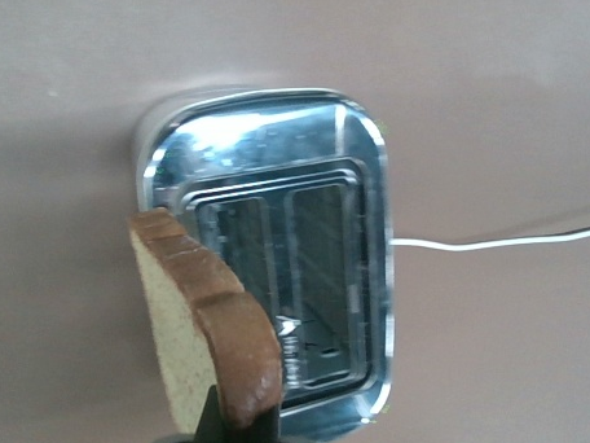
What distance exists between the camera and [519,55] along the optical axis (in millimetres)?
551

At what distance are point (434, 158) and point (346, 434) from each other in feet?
1.021

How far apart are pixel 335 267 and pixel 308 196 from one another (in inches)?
2.41

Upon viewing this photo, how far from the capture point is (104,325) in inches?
18.56

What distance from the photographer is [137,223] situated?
0.191 metres

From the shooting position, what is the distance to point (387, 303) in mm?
352

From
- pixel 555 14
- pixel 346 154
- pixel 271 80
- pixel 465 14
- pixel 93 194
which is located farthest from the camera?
pixel 555 14

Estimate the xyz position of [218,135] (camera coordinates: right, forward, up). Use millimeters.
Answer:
(-43, 281, 48)

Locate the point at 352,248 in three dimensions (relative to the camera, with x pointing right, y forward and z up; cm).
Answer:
(3.8, 33.6, -1.8)

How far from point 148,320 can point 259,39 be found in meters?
0.286

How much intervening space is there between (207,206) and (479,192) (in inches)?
15.32

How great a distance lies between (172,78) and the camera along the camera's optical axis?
440 mm

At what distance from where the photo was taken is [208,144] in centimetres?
28.0

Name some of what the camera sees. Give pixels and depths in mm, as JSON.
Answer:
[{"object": "bread", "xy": [203, 327], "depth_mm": 145}]

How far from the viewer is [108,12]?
1.348 feet

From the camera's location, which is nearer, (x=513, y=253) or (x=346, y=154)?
(x=346, y=154)

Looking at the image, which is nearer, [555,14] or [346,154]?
[346,154]

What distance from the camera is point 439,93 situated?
0.531 meters
